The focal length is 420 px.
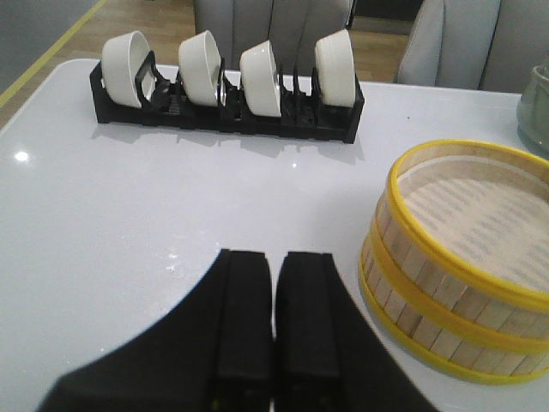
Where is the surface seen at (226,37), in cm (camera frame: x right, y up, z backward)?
(-16.1, 48.9, -138.2)

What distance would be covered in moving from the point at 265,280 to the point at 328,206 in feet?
1.501

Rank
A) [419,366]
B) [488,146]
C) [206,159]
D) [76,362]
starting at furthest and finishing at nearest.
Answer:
[206,159], [488,146], [419,366], [76,362]

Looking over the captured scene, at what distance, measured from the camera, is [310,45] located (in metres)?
1.351

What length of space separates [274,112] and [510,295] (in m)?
0.419

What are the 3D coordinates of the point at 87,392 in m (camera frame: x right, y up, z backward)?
(-0.027, -0.030, -0.062)

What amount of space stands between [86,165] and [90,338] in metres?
0.263

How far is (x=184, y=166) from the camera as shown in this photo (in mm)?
586

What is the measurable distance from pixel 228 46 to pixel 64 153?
3.086 feet

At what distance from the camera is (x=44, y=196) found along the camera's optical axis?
514 mm

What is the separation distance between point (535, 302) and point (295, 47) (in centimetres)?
121.9

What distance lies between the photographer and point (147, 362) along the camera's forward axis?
2.75 inches

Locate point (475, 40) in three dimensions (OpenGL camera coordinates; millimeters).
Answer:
(458, 334, -970)

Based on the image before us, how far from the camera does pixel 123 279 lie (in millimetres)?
435

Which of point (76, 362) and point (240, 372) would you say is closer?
point (240, 372)

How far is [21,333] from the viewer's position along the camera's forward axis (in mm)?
381

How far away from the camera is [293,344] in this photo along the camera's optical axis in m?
0.080

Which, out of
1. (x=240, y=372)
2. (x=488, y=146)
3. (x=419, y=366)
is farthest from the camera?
(x=488, y=146)

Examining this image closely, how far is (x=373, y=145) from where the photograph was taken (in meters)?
0.674

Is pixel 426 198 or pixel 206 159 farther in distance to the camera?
pixel 206 159

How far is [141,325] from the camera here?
398 mm

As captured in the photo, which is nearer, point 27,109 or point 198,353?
point 198,353

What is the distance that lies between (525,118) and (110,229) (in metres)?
0.672
